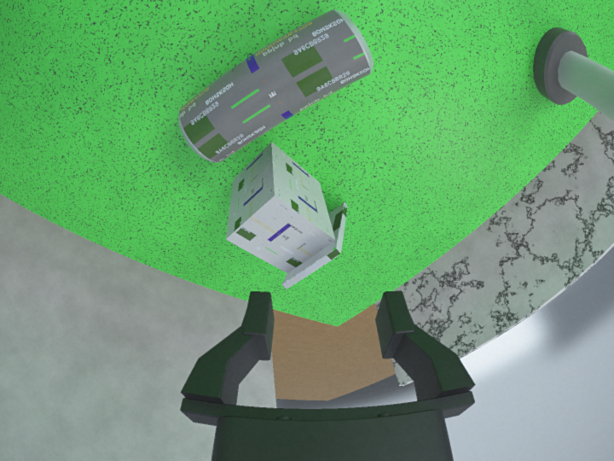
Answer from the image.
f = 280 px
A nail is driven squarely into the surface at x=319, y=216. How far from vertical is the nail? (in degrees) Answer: 90
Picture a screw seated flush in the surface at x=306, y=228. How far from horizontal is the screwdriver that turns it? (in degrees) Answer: 90
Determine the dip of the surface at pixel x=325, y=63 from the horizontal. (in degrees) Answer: 3
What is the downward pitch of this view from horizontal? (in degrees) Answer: 45
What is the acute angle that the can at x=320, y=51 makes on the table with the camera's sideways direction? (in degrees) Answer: 30
